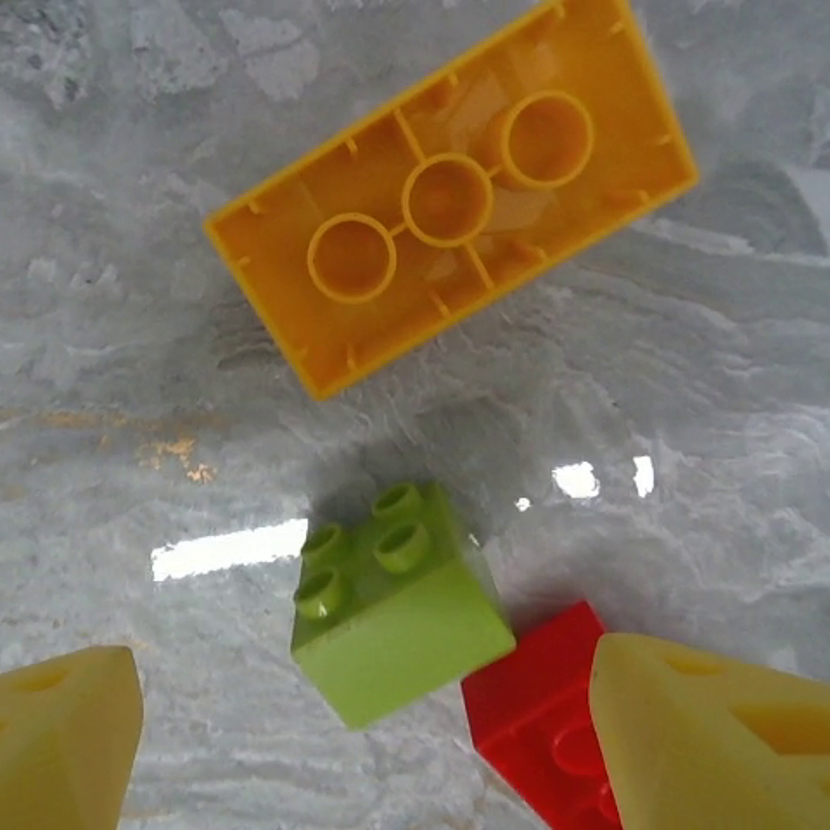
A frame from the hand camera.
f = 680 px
- To carry the green lego @ (398, 606) over to the orange-yellow brick @ (540, 142), should the arm head toward the right side of the frame?
= yes
- From the viewpoint of someone looking back toward the camera, is the orange-yellow brick @ (540, 142) right of the green lego @ (398, 606)?
= no
- In a top-to-bottom list of what's in the photo, would the orange-yellow brick @ (540, 142) be placed ahead of the green lego @ (398, 606)?
= yes
